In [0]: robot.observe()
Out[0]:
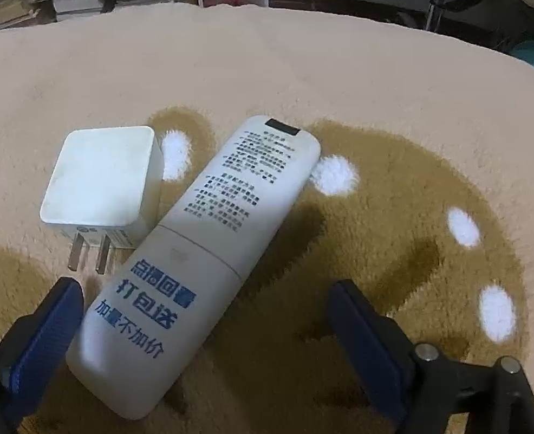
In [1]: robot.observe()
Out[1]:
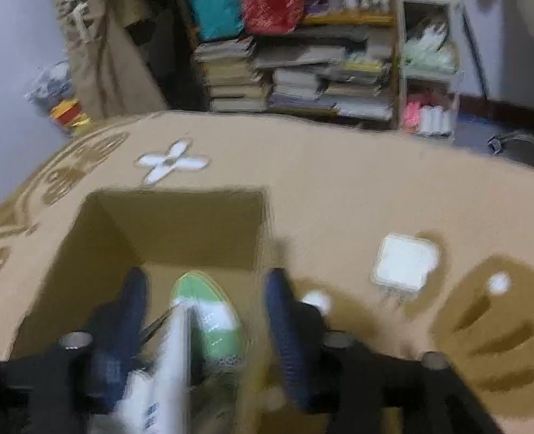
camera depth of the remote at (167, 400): 177 mm
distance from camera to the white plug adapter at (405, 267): 268 mm
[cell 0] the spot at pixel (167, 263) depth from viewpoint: 110 mm
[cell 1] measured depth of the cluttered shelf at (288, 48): 1007 mm
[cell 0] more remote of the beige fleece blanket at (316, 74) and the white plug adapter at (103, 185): the beige fleece blanket
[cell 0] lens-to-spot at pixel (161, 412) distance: 101 mm
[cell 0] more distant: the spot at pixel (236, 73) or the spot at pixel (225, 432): the spot at pixel (236, 73)
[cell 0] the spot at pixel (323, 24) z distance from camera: 242 mm
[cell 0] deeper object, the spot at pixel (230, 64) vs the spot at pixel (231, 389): the spot at pixel (230, 64)
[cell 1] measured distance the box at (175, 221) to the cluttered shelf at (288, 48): 948 mm
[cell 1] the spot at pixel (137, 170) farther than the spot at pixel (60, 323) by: 242 mm
